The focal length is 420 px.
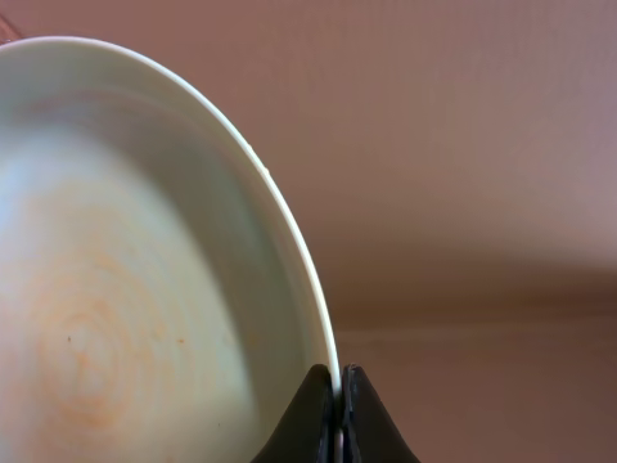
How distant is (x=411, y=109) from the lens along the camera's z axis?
0.392 meters

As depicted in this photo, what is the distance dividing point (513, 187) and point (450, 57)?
0.200 metres

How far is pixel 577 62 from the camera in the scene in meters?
0.334

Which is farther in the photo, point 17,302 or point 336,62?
point 336,62

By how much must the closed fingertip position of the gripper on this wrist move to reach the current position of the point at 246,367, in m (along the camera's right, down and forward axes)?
(-0.024, 0.005, 0.029)

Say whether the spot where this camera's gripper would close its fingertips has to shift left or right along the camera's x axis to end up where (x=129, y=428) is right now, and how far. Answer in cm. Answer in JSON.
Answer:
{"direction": "left", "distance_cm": 6.2}

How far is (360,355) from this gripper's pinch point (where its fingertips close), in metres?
0.786

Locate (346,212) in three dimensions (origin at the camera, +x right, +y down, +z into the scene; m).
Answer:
(0.049, -0.024, 0.533)

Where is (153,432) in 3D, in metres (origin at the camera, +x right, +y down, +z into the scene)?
(-0.047, 0.062, 0.131)

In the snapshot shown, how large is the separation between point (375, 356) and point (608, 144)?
571 mm

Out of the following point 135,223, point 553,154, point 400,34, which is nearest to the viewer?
point 135,223

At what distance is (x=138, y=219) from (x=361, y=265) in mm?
530

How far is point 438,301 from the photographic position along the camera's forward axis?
732mm

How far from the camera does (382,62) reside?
1.156 ft

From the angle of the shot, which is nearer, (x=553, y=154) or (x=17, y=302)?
(x=17, y=302)

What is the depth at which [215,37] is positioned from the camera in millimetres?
349

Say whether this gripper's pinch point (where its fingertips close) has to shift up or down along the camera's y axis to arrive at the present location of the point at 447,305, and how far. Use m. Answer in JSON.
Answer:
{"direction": "down", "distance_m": 0.099}

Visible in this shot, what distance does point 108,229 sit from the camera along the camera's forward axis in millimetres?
134

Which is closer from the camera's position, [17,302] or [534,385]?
[17,302]

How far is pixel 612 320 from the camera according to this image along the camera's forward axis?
712mm

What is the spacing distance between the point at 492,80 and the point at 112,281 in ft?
1.146

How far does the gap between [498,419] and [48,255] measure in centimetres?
76.7

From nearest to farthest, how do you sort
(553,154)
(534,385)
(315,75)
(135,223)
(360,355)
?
(135,223) < (315,75) < (553,154) < (534,385) < (360,355)

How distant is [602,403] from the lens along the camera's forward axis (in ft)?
2.163

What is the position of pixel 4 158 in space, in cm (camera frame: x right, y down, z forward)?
(-9.7, -2.3, 13.8)

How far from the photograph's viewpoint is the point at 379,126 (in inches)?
16.11

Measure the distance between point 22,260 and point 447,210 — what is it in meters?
0.461
